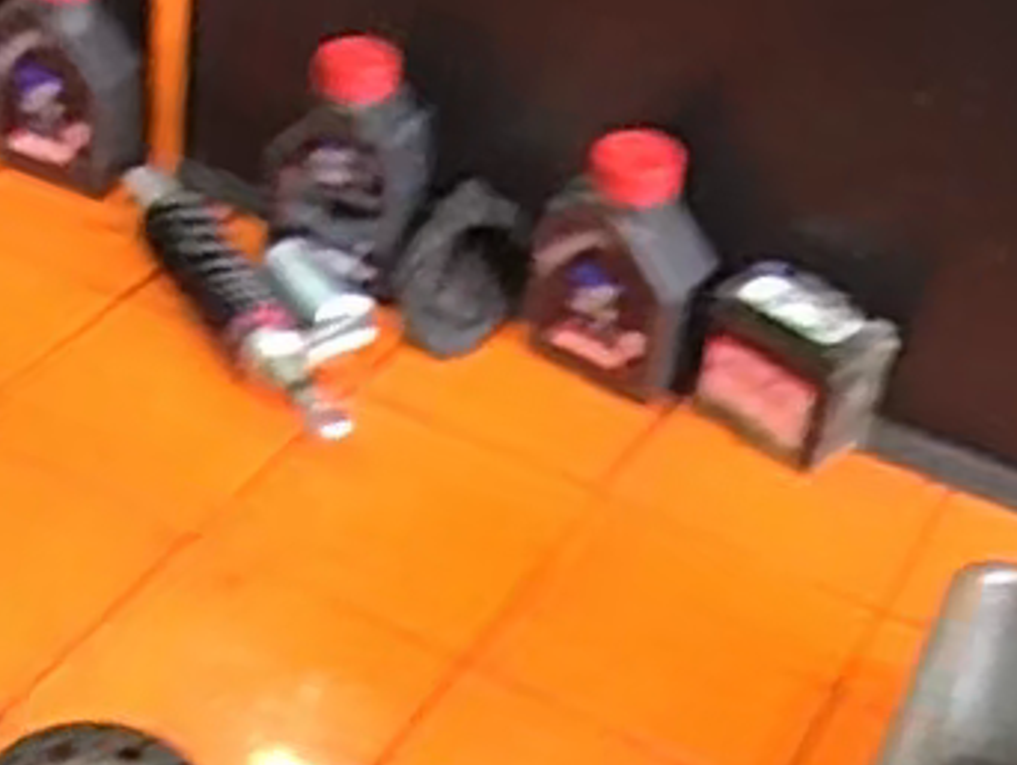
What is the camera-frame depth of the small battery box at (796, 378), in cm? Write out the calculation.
Edges: (703, 316), (879, 405)
Real size across the line of sight ≈ 14.0 cm
Apparent size = √((879 - 703)² + (405 - 316)²) = 197 px
Focal length ≈ 1820 px
Distance from the camera = focal length × real size / apparent size = 1820 × 14.0 / 197 = 129.3 cm
